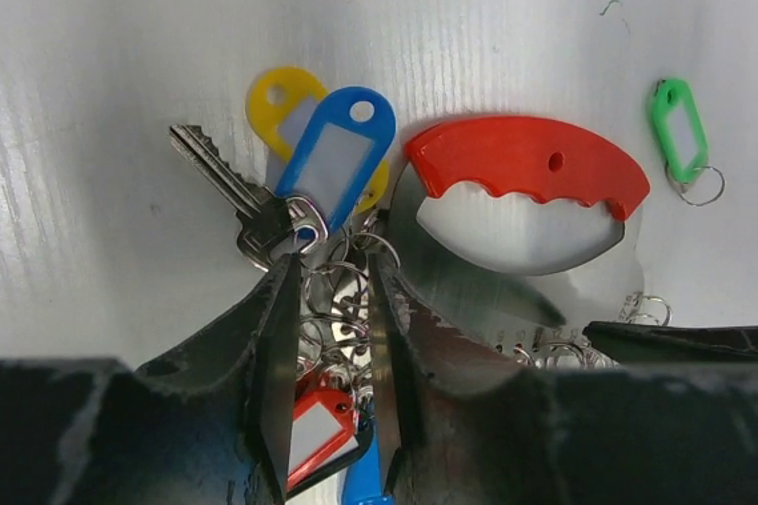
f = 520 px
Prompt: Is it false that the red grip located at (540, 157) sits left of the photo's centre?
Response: Yes.

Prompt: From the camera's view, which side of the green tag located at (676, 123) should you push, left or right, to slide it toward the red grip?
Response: Right.

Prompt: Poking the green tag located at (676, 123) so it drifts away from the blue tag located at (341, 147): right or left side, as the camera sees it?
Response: Left.

